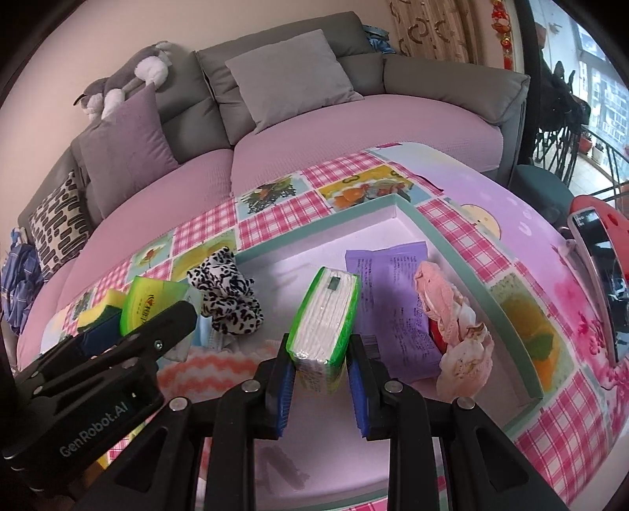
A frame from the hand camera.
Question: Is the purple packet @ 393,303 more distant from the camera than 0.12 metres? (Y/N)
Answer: Y

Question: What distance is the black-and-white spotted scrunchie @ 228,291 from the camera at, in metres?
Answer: About 0.182 metres

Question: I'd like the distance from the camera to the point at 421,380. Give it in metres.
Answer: About 0.141 metres

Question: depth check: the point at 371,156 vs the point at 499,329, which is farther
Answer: The point at 371,156

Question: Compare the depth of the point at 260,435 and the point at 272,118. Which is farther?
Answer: The point at 272,118

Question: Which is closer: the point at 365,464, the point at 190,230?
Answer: The point at 365,464

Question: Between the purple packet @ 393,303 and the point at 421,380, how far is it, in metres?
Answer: About 0.057 metres

